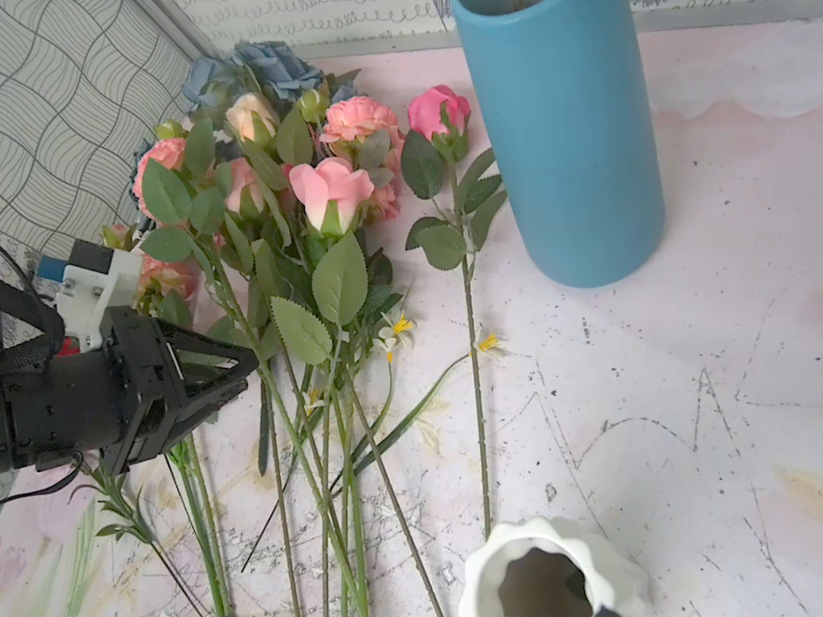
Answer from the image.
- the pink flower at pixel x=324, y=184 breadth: 5.4 cm
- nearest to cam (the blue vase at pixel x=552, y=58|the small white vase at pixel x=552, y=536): the small white vase
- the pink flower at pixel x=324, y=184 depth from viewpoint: 40.8 cm
